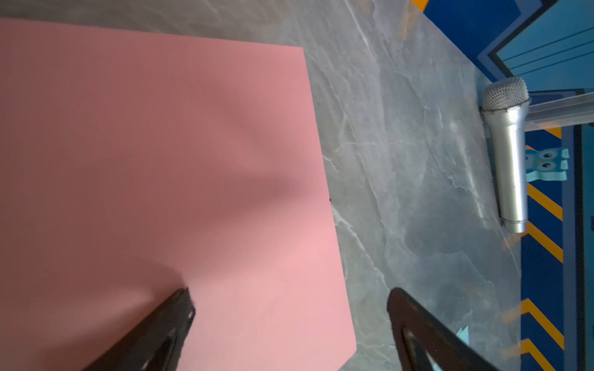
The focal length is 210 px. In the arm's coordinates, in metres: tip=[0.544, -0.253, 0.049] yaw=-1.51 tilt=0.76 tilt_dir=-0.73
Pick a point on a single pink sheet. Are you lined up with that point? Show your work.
Single pink sheet: at (161, 160)
Spot straight below the gripper: (262, 277)
Offset right in the picture ≈ -0.050 m
Offset up in the picture ≈ 0.060 m
Picture right, in the arm's axes = (cos(yaw), sin(yaw)) = (cos(-1.51), sin(-1.51)) = (0.061, -0.998)
Picture up, in the arm's axes = (-sin(yaw), cos(yaw)) = (0.998, 0.061)
Move = offset right × picture right + offset up × picture up = -0.050 × (0.061, -0.998) + 0.060 × (0.998, 0.061) = (0.057, 0.054) m
New position = tip + move = (0.544, -0.253) + (0.057, 0.054) = (0.601, -0.199) m
Distance to move = √(0.057² + 0.054²) = 0.079 m
Lined up (within 0.02 m)? 0.079 ≥ 0.02, so no
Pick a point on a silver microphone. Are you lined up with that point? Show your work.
Silver microphone: at (509, 154)
Spot straight below the gripper: (262, 277)
Offset right in the picture ≈ 0.386 m
Offset up in the picture ≈ 0.095 m
Picture right, in the arm's axes = (cos(yaw), sin(yaw)) = (cos(-1.51), sin(-1.51)) = (0.061, -0.998)
Picture up, in the arm's axes = (-sin(yaw), cos(yaw)) = (0.998, 0.061)
Move = offset right × picture right + offset up × picture up = 0.386 × (0.061, -0.998) + 0.095 × (0.998, 0.061) = (0.118, -0.379) m
New position = tip + move = (0.544, -0.253) + (0.118, -0.379) = (0.662, -0.632) m
Distance to move = √(0.118² + (-0.379)²) = 0.397 m
Lined up (within 0.02 m)? 0.397 ≥ 0.02, so no
